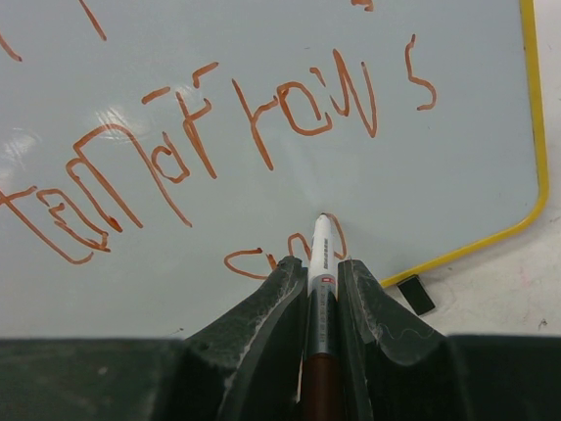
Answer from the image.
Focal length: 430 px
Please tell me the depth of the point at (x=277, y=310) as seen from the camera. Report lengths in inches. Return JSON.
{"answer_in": 3.6}

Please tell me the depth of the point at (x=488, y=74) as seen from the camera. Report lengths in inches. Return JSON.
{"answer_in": 8.0}

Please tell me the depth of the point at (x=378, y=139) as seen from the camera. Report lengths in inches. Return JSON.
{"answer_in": 8.6}

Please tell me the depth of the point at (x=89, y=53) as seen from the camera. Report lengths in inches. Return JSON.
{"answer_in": 7.4}

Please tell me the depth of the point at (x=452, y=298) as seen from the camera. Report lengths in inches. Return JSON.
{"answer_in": 10.4}

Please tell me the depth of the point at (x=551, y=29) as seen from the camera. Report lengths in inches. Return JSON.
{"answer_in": 13.7}

